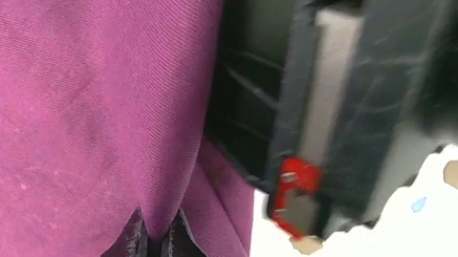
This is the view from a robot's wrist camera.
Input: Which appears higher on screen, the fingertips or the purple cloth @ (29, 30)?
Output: the purple cloth @ (29, 30)
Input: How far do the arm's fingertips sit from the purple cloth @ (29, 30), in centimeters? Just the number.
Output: 8
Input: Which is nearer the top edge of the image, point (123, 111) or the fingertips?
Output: point (123, 111)
